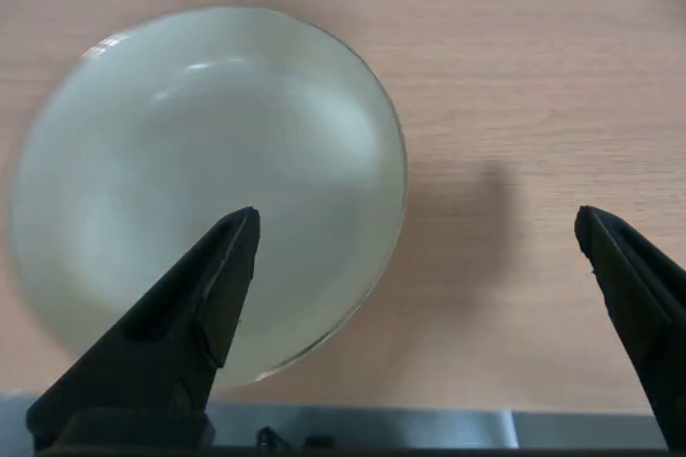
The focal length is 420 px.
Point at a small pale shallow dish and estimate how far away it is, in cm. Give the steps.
Pixel: (202, 191)
Endpoints: (20, 153), (399, 230)
Span in the image = sqrt((399 - 20)^2 + (230 - 153)^2) = 387 px
Actual span ≈ 16.5 cm
Distance from the camera = focal length * actual span / span in the image = 420 * 16.5 / 387 = 17.9 cm
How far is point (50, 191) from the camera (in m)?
0.171
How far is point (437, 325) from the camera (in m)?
0.154
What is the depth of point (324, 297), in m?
0.157
